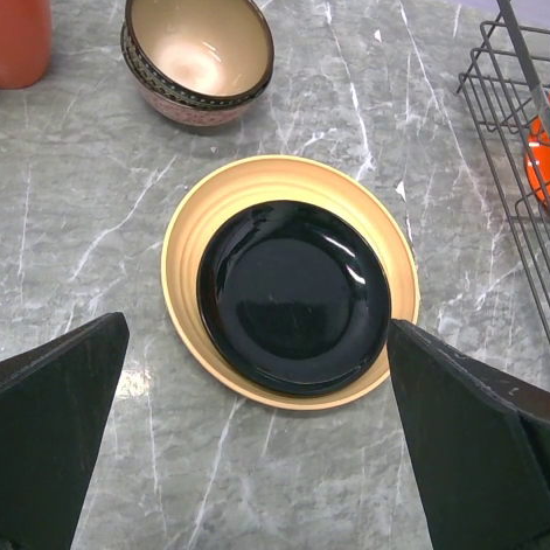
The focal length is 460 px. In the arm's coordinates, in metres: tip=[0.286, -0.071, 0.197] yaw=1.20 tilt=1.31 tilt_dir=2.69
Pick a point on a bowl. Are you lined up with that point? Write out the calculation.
Bowl: at (201, 42)
Where the gripper would land if lowered straight down: (187, 403)
Offset right in the image ≈ -0.020 m (measured in the arm's xy plane; from this camera angle, the point appears right of the landing spot)
Offset up in the image ≈ 0.284 m
Image right, in the arm's axes = (cos(yaw), sin(yaw)) = (cos(1.20), sin(1.20)) = (0.362, 0.932)
Image up, in the arm's axes = (-sin(yaw), cos(yaw)) = (-0.932, 0.362)
Move = offset right × image right + offset up × image up = -0.020 × (0.362, 0.932) + 0.284 × (-0.932, 0.362) = (-0.272, 0.084) m
New position = tip + move = (0.286, -0.071) + (-0.272, 0.084) = (0.014, 0.013) m
Distance to move = √((-0.272)² + 0.084²) = 0.285 m
Lined up (within 0.02 m)? 0.285 ≥ 0.02, so no
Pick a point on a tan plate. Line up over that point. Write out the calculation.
Tan plate: at (245, 182)
Where the gripper would land if lowered straight down: (187, 403)
Offset right in the image ≈ 0.028 m
Offset up in the image ≈ 0.171 m
Image right, in the arm's axes = (cos(yaw), sin(yaw)) = (cos(1.20), sin(1.20)) = (0.362, 0.932)
Image up, in the arm's axes = (-sin(yaw), cos(yaw)) = (-0.932, 0.362)
Move = offset right × image right + offset up × image up = 0.028 × (0.362, 0.932) + 0.171 × (-0.932, 0.362) = (-0.149, 0.088) m
New position = tip + move = (0.286, -0.071) + (-0.149, 0.088) = (0.137, 0.017) m
Distance to move = √((-0.149)² + 0.088²) = 0.173 m
Lined up to begin with (within 0.02 m)? 0.173 ≥ 0.02, so no
